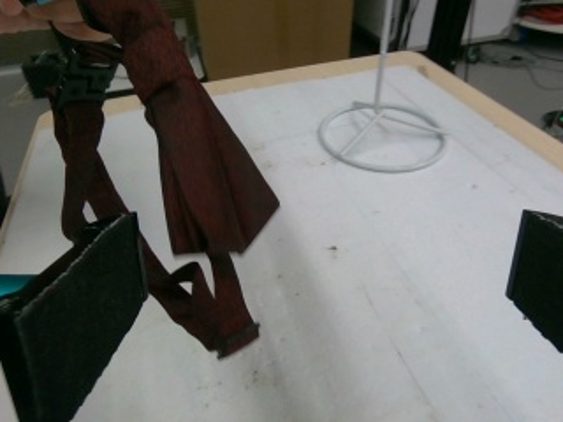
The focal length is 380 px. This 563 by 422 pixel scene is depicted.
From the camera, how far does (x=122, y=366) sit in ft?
0.79

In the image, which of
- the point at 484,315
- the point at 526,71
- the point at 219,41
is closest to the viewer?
the point at 484,315

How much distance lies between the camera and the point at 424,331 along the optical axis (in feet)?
0.81

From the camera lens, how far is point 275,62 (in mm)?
1967

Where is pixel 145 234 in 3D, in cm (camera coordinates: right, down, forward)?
(-11.6, 2.0, 32.6)

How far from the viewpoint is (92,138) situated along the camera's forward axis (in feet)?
0.53

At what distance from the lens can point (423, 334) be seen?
24.6cm

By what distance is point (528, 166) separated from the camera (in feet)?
1.22

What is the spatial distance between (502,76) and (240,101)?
7.005ft

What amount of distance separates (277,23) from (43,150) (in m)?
1.63

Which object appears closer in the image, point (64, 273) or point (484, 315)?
point (64, 273)

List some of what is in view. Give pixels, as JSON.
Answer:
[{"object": "hanging bow tie", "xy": [204, 181]}, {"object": "strap", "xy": [203, 305]}]

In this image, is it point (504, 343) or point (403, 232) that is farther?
point (403, 232)

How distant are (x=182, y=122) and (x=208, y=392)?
0.17 meters

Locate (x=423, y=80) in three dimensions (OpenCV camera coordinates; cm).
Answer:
(19.6, -18.1, 52.5)

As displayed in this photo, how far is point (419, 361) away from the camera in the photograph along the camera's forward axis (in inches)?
9.19

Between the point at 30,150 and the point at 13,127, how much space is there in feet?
6.79

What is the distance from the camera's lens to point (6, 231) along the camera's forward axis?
342 mm
